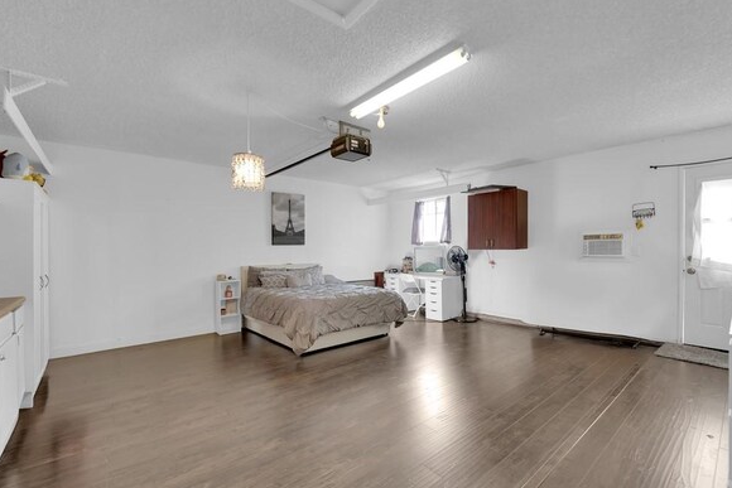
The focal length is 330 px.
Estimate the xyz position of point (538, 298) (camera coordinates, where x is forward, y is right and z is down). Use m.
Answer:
(5.18, 2.77, 0.88)

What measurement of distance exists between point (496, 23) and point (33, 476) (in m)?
3.80

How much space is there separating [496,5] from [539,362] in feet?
11.2

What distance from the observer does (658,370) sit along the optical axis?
10.8ft

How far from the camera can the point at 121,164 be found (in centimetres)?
464

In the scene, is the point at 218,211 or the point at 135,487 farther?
the point at 218,211

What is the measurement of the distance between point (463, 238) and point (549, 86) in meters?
3.78

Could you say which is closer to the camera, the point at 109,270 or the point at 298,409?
the point at 298,409

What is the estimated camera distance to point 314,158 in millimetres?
4828

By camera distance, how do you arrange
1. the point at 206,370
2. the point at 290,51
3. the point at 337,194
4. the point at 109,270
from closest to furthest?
the point at 290,51 < the point at 206,370 < the point at 109,270 < the point at 337,194

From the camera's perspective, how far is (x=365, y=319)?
451cm

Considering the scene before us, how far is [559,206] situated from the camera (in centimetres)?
497

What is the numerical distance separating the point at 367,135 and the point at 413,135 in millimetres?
545

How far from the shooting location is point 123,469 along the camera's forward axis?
6.49 feet

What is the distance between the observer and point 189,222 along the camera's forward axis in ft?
16.9

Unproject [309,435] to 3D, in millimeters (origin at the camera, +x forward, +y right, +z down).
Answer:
(2289, -390, 1347)

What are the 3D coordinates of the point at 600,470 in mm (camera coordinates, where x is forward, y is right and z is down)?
(1824, 1356, 1316)

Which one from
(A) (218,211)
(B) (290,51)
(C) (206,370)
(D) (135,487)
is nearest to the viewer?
(D) (135,487)

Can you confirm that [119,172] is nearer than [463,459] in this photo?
No

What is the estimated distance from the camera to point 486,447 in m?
2.09

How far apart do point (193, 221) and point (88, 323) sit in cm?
185

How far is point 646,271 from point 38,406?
661 cm

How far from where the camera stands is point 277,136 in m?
4.01
